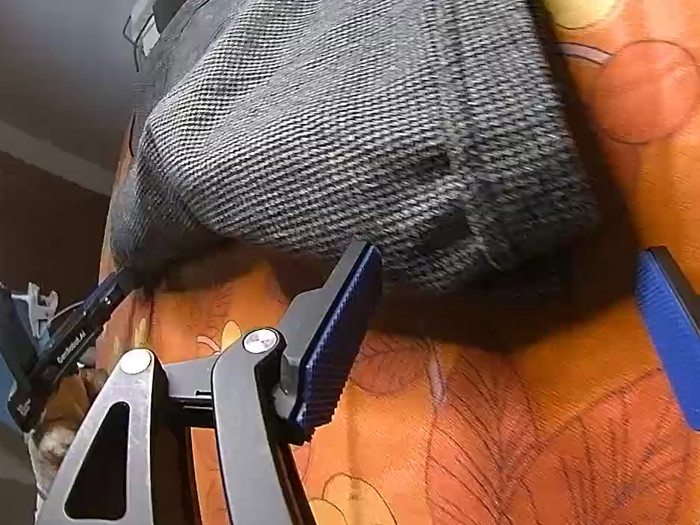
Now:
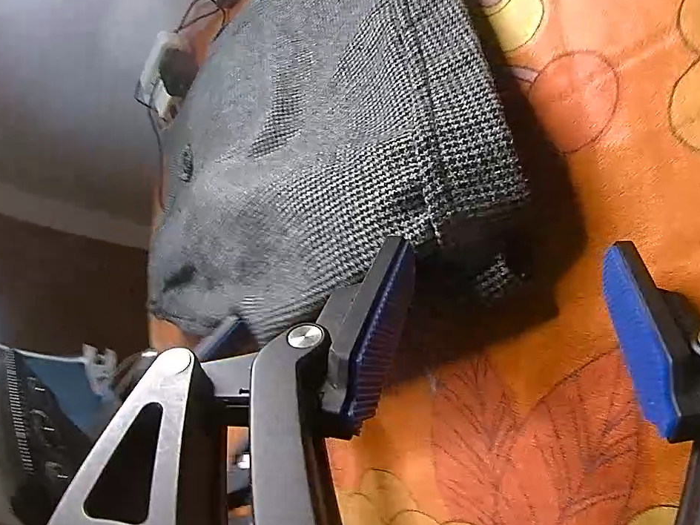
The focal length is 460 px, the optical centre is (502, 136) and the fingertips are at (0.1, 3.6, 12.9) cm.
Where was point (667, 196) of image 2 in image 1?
out of view
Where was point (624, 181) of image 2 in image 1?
out of view
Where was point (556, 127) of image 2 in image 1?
[627, 115]
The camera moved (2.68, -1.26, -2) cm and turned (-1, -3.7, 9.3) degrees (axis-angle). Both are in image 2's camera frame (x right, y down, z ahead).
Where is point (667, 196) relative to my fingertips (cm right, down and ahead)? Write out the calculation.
Match in image 1: out of view, so can't triangulate
Depth ≈ 12.6 cm
Right of the camera ≈ 4.8 cm
Down from the camera ≈ 1.7 cm
Offset = (right, down, depth) - fingertips = (4.8, 1.7, 12.6) - (0.1, 3.6, 12.9) = (4.7, -1.9, -0.3) cm
Between the fingers? no
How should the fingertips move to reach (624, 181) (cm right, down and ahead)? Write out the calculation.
Match in image 1: out of view, so can't triangulate
Depth ≈ 13.5 cm
Right of the camera = (x - centre x) * depth / focal length = (624 - 502) * 13.5 / 460 = 3.6 cm
Down from the camera = (y - centre y) * depth / focal length = (181 - 136) * 13.5 / 460 = 1.3 cm
Offset = (right, down, depth) - fingertips = (3.6, 1.3, 13.5) - (0.1, 3.6, 12.9) = (3.5, -2.3, 0.6) cm
Between the fingers? no
